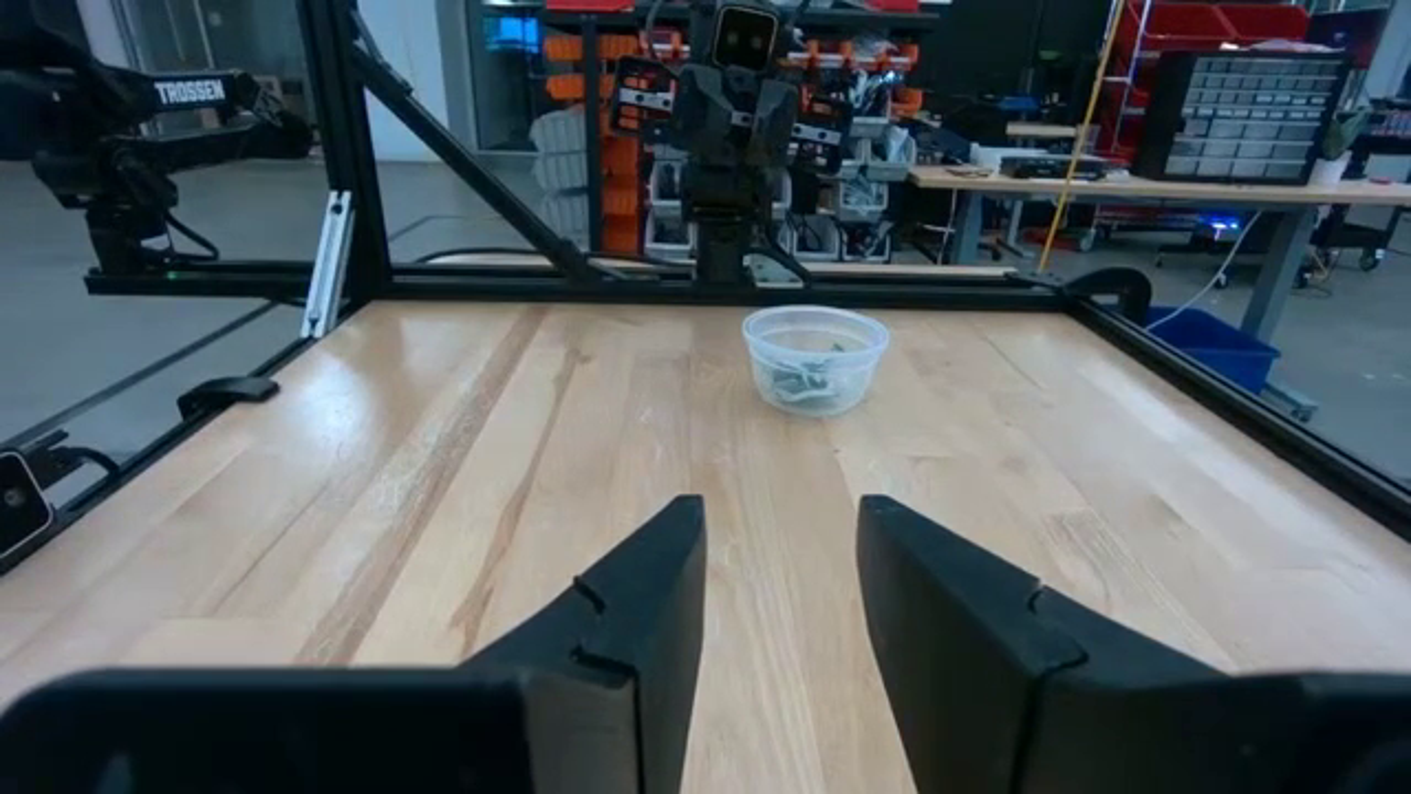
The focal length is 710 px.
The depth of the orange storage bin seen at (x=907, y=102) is 84.6 inches.
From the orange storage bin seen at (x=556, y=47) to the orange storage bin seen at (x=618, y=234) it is 25.6 inches.
